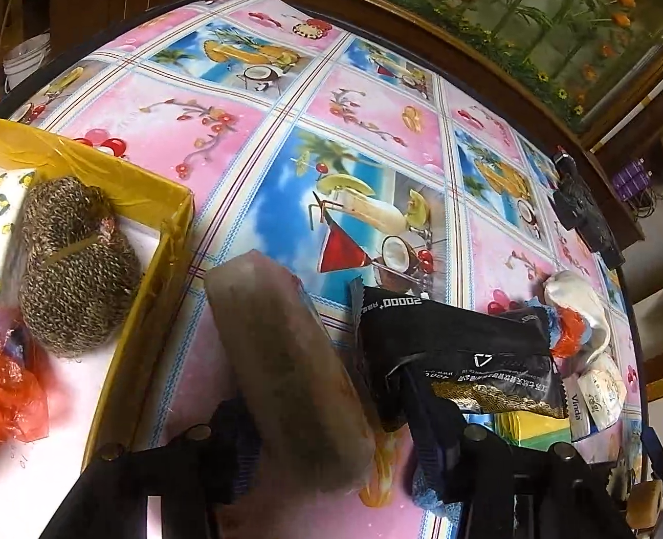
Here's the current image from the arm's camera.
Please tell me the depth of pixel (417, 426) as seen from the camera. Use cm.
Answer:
I'd estimate 8.8 centimeters.
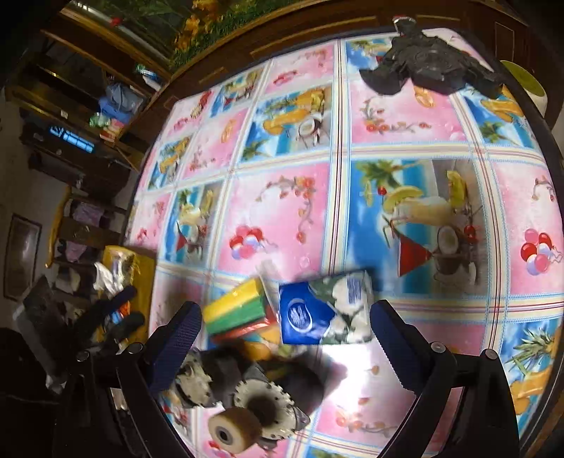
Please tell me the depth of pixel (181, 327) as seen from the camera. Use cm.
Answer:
I'd estimate 8.6 centimeters.
